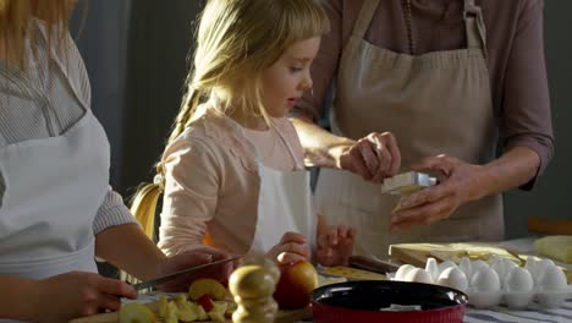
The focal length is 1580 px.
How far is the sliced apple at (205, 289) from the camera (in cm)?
232.3
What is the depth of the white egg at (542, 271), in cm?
244.8
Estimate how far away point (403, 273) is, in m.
2.40
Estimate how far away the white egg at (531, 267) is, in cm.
247.6
